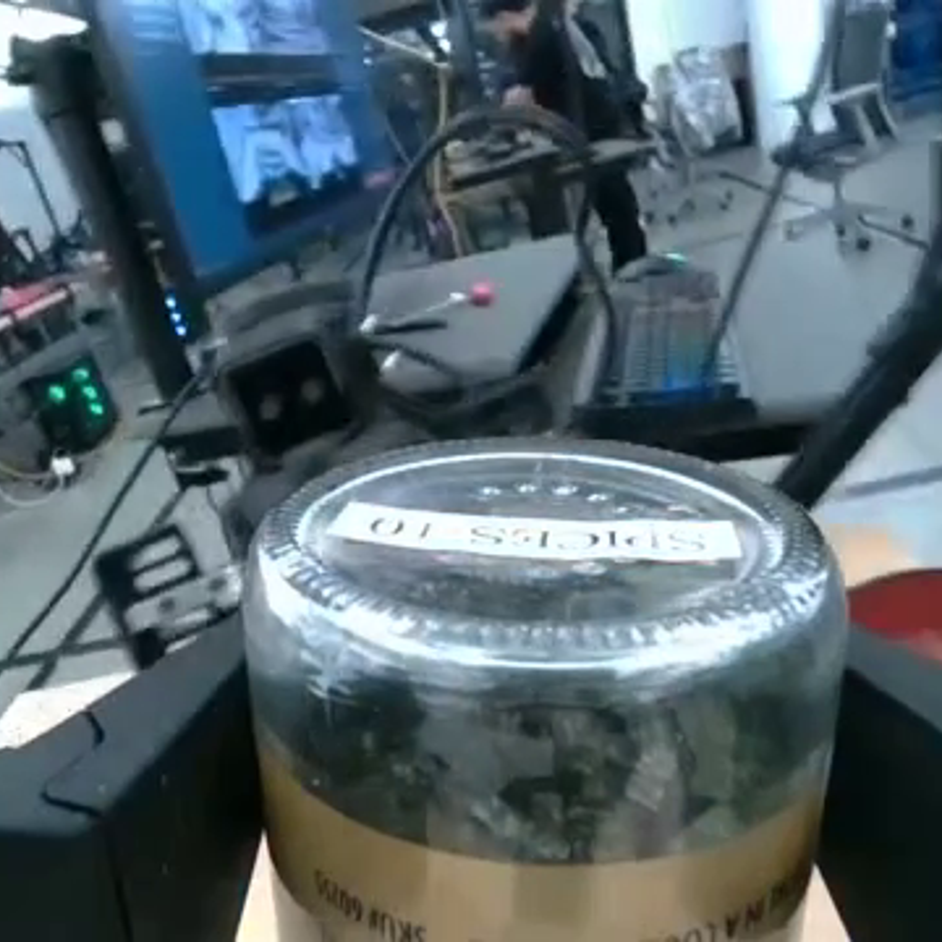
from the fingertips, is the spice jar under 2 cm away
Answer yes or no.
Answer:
no
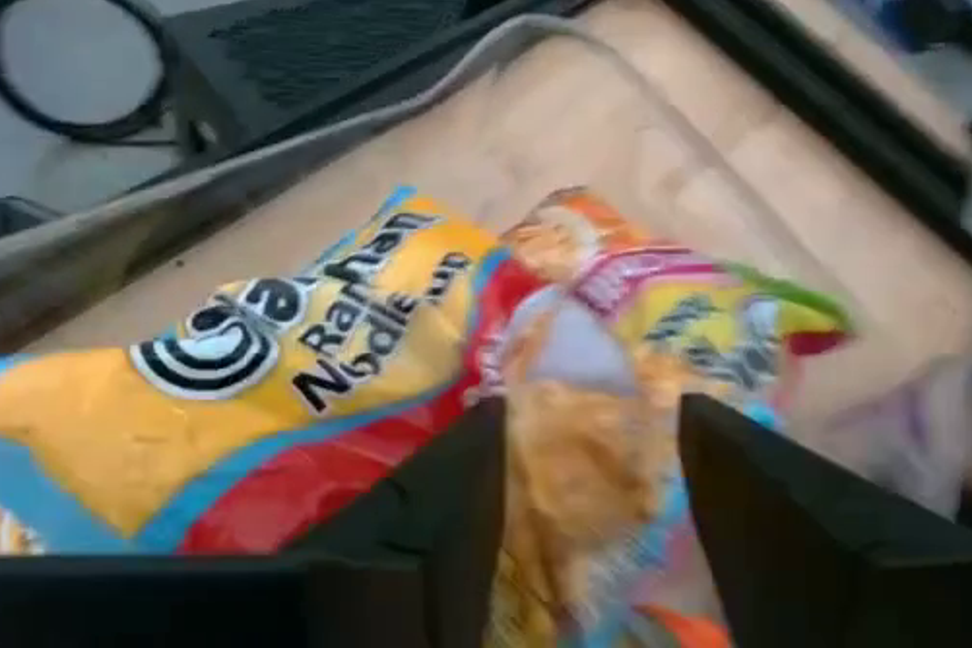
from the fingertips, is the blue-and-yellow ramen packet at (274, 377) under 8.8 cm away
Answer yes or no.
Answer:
yes
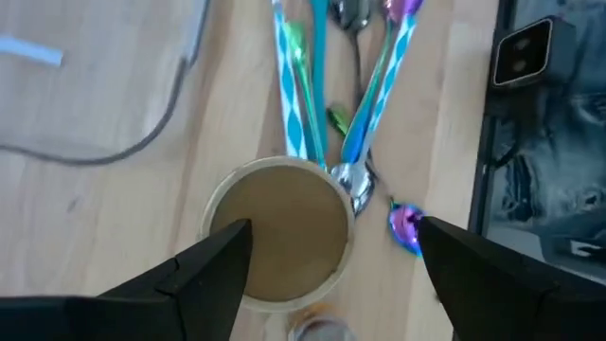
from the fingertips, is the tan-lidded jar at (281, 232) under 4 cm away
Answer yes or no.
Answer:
yes
